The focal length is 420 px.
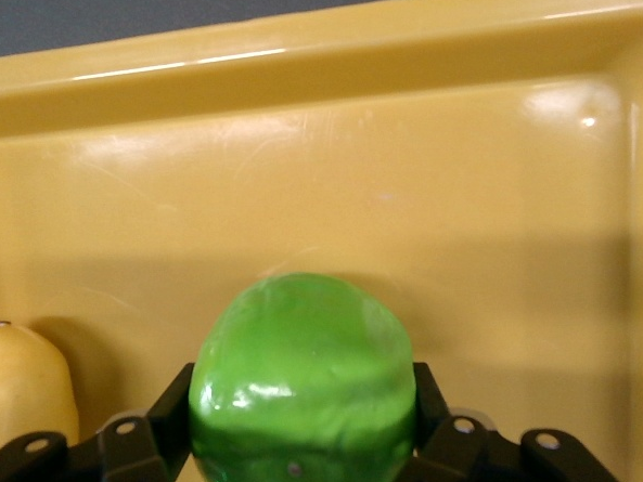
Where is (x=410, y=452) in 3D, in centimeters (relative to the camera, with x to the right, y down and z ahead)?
(2.6, 6.2, 12.3)

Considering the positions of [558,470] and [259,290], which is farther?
[259,290]

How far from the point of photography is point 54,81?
6.26 inches

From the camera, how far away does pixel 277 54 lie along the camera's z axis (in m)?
0.15

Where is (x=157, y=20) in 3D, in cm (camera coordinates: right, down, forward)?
(-6.9, -9.4, 17.6)

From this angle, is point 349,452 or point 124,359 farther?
point 124,359

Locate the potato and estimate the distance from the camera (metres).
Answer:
[14, 391], 0.156 metres

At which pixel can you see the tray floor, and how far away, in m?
(356, 191), 0.171 m

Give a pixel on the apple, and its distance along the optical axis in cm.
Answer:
(300, 391), 11.3 cm

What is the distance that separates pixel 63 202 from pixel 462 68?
0.18 m

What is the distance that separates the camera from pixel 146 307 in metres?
0.19

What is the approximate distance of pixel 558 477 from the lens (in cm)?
9.0

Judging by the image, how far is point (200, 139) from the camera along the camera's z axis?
17.9cm

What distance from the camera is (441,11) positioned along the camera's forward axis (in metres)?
0.14

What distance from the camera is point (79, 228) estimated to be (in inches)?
7.56

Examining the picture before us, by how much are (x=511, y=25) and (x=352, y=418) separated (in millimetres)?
132

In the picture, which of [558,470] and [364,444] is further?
[364,444]

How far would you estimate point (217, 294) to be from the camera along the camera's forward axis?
18.6cm

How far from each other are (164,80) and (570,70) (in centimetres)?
15.1

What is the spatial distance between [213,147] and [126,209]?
0.05 m
